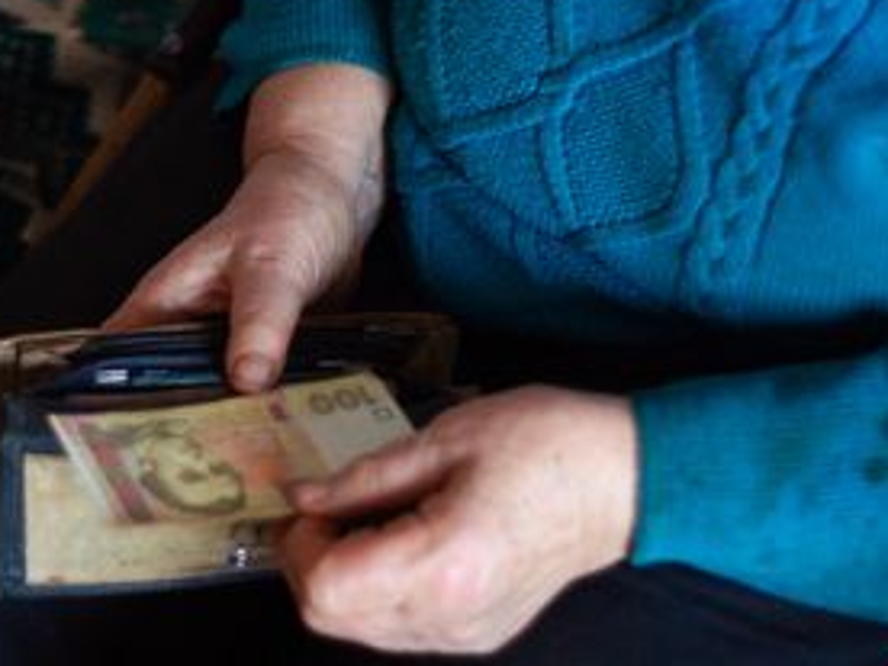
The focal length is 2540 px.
Prompt: I want to know how far the worn wallet at [156, 378] is from the banknote at [226, 448]. [cm] Format: JSON
Response: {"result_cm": 5.2}

